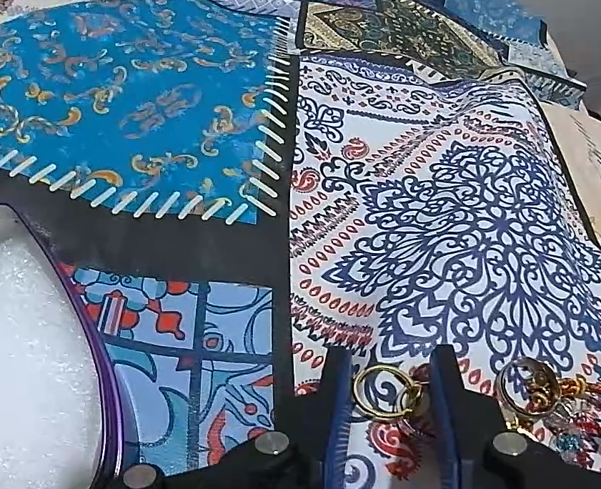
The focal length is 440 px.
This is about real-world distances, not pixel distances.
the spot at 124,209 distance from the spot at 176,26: 0.177 m
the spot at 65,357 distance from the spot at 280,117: 0.156 m
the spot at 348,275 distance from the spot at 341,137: 0.091 m
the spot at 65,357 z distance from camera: 0.112 m
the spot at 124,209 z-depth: 0.175 m
